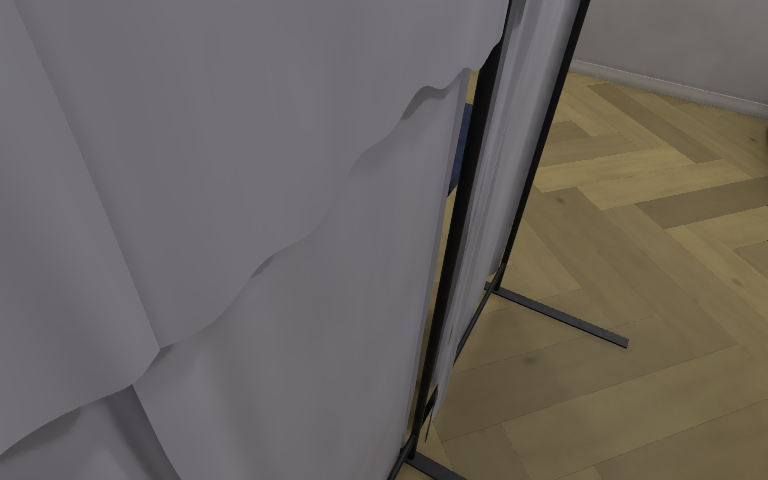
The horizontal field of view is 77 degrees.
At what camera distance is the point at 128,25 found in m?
0.141

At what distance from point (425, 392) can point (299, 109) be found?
89.2 centimetres

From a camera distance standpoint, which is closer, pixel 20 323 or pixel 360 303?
pixel 20 323

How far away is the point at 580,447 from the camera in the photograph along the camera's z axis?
1308 mm

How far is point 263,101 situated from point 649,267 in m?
1.955

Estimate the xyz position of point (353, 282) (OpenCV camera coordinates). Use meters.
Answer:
(-0.029, 0.040, 0.460)

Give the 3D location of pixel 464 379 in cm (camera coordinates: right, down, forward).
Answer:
(24.1, 41.7, 144.4)

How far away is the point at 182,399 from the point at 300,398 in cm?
18.1

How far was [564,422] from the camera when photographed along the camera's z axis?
1.359 metres

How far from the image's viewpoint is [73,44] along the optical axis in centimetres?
13.0

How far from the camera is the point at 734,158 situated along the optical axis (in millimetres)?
2462

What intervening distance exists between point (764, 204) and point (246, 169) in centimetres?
265.4

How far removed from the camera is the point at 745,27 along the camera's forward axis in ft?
8.572

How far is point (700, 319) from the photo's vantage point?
1662 millimetres

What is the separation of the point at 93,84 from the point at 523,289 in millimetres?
1703

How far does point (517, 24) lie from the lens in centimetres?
65.9

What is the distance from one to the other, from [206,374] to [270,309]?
2.34 inches

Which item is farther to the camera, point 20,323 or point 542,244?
point 542,244

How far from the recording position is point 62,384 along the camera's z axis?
16.4cm

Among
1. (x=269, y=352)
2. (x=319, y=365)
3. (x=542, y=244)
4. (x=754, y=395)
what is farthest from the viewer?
(x=542, y=244)

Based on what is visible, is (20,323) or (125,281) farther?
(125,281)

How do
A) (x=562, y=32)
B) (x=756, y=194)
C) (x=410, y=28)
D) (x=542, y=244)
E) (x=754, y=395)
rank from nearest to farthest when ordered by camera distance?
(x=410, y=28) → (x=562, y=32) → (x=754, y=395) → (x=542, y=244) → (x=756, y=194)

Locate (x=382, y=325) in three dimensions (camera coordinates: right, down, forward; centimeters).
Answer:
(-0.2, 10.7, 60.6)
